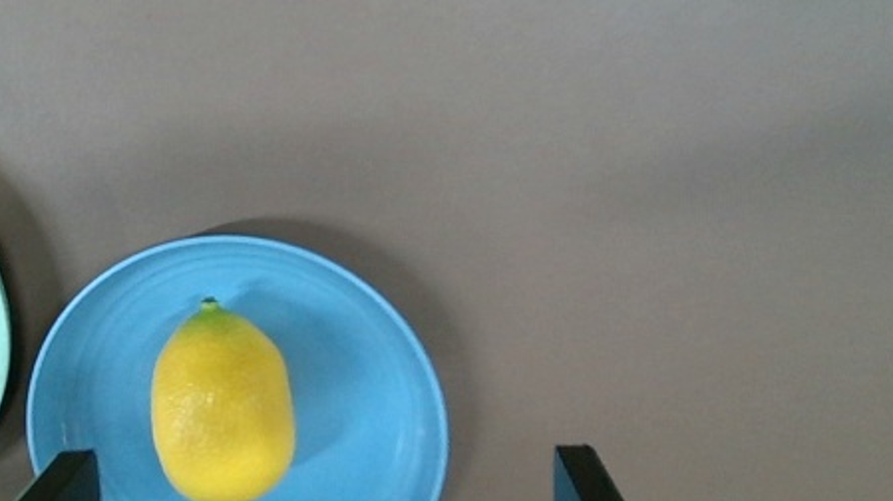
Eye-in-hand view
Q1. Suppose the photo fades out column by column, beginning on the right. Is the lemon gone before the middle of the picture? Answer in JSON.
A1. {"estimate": "no"}

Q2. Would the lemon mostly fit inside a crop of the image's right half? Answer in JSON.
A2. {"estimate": "no"}

